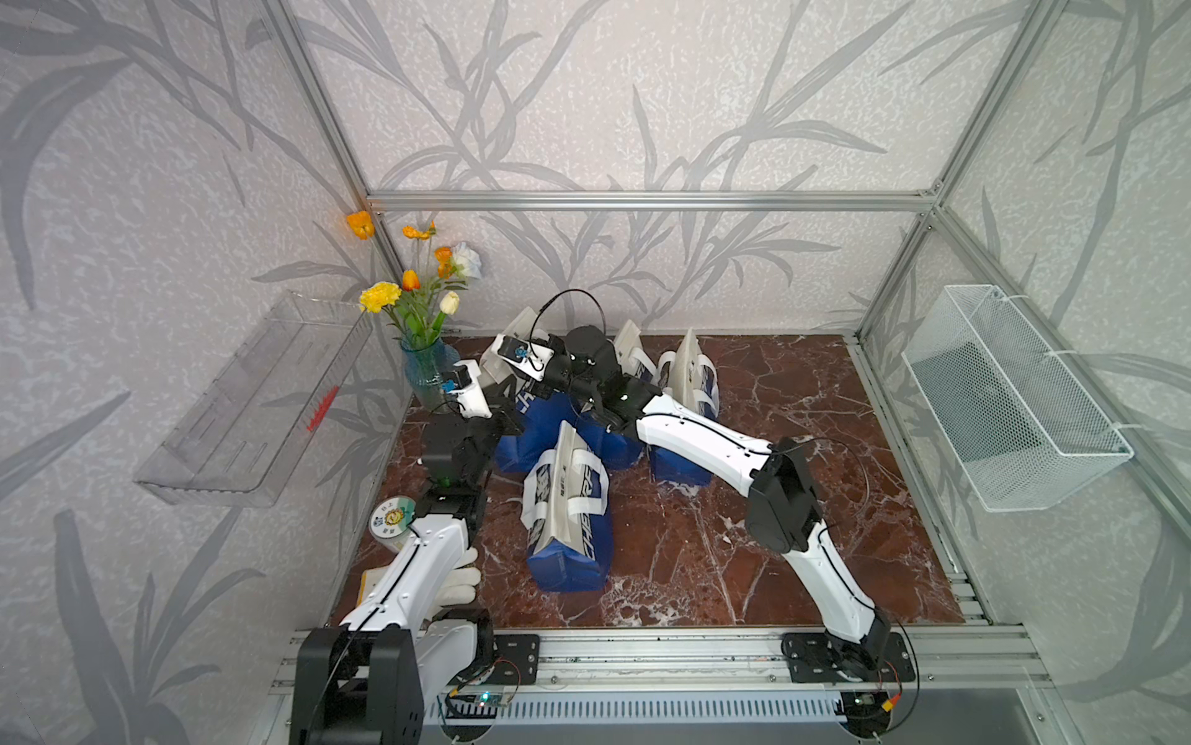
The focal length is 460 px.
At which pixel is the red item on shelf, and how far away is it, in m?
(329, 398), 0.701 m
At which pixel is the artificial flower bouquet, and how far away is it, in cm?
(417, 309), 95.0 cm
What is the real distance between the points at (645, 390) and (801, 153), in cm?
61.5
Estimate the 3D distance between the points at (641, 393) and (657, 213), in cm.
52.2
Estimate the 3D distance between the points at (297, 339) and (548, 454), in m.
0.484
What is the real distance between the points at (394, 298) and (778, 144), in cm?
79.8
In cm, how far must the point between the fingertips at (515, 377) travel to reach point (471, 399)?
11.6
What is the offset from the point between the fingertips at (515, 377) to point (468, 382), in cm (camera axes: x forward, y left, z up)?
-11.0, 4.3, -0.6
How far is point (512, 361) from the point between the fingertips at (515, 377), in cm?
13.1
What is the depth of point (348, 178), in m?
0.897
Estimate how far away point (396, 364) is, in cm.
112.2
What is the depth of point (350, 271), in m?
0.947
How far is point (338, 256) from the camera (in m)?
0.903
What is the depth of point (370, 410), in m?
1.012
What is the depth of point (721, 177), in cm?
95.1
